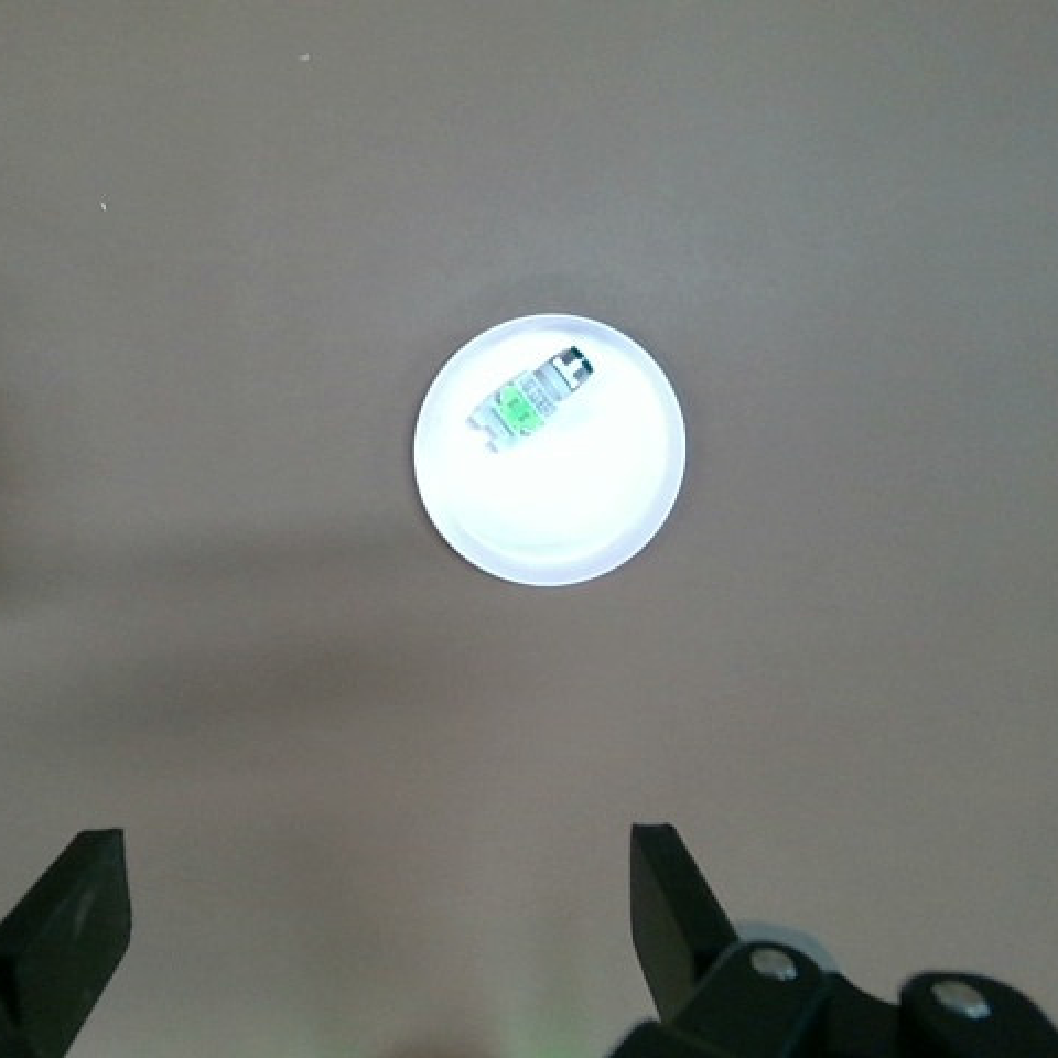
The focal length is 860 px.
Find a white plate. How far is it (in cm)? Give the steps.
Pixel: (552, 450)
Endpoints: (413, 450), (686, 450)
Size in the image = 686 − 413 = 273 px
Actual size ≈ 18.6 cm
Depth = focal length × actual size ÷ size in the image = 860 × 18.6 ÷ 273 = 58.6 cm
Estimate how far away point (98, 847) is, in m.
0.143
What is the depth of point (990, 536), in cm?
60.1
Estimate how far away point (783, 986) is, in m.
0.099
